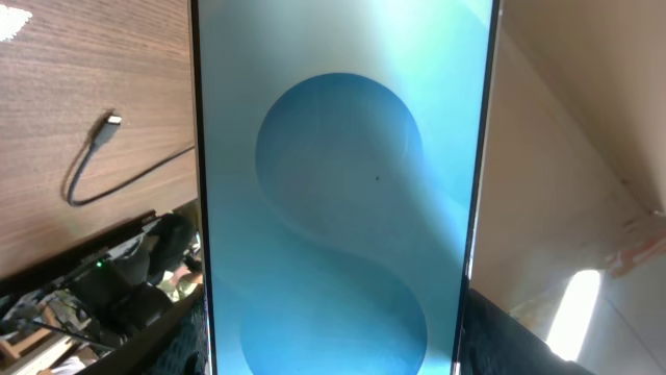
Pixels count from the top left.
Q: Is the spot at (340, 21) or the spot at (616, 31) the nearer one? Answer in a sentence.
A: The spot at (340, 21) is the nearer one.
Q: Camera distance of the spot at (646, 30)? Tell me briefly.
A: 43.6 centimetres or so.
Q: How far is the spot at (595, 20) from where the picture was taken? Answer in a sentence.
A: The spot at (595, 20) sits about 49.9 centimetres away.
Q: Taking depth into account, what's the distance between the spot at (646, 30) and the spot at (393, 166)? Tell me briefly.
A: Somewhere around 56.3 centimetres.
Q: what is distance of the spot at (256, 33) to the camera
Tell me briefly.
A: Approximately 7.9 centimetres.
Q: distance between the spot at (256, 33) and the spot at (595, 20)? Answer in a sentence.
A: My estimate is 62.5 centimetres.
